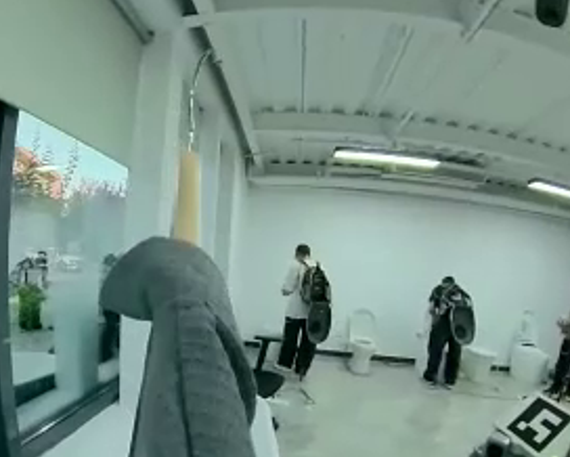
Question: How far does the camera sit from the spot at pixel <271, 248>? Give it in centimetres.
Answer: Roughly 436.6 cm from the viewpoint.

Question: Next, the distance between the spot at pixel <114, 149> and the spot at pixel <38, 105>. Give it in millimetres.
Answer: Somewhere around 507 mm.

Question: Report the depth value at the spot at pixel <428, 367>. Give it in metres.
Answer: Roughly 3.713 m from the viewpoint.

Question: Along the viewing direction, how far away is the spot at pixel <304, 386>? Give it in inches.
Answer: Maybe 121.5 in.

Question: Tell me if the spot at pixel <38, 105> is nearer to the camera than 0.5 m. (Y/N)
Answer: N

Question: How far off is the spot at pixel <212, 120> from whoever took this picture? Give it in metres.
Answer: I'd estimate 2.599 m.

